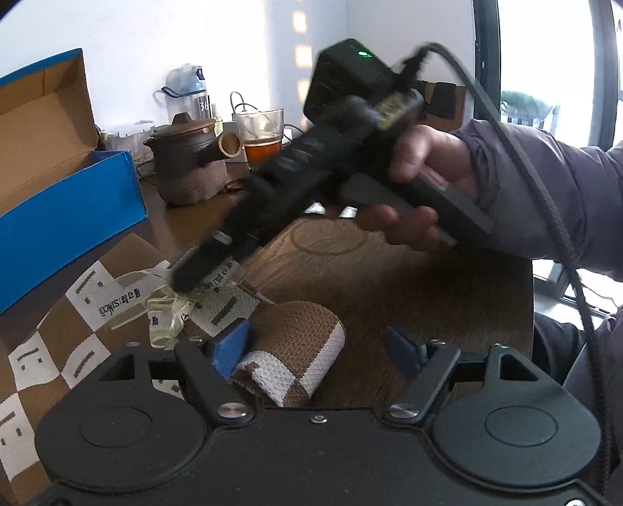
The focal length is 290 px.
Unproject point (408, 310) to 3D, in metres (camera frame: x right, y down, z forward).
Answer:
(0.069, 0.040, 0.195)

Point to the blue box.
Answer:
(58, 195)

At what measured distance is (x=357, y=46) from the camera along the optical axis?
16.0 centimetres

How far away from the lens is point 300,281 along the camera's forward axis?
22.6 centimetres

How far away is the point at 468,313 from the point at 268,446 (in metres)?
0.184

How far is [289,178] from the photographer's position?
0.125 metres

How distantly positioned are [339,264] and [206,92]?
69.2 centimetres

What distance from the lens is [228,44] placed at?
67.4 cm

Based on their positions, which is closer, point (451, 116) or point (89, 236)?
point (89, 236)

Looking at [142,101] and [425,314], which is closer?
[425,314]

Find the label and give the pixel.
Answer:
(117, 306)

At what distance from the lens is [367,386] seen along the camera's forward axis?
14.9 centimetres

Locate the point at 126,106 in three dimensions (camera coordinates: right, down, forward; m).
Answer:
(-0.458, -0.366, 0.529)

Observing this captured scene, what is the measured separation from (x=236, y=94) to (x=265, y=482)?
926mm

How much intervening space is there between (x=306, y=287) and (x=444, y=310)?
105 mm

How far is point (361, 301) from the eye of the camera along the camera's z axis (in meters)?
0.206

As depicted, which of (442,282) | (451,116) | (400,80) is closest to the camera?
(400,80)

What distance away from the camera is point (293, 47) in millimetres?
853

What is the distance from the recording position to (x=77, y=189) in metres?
0.262
